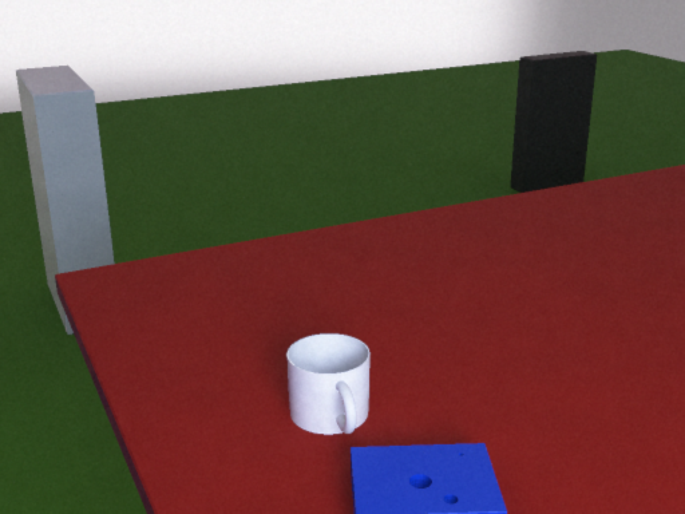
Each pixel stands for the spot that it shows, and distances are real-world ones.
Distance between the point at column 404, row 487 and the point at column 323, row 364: 19.1 cm
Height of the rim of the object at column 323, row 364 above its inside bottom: 5.7 cm
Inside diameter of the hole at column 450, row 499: 1.1 cm
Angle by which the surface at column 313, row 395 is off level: 89°
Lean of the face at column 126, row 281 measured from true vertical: 90°
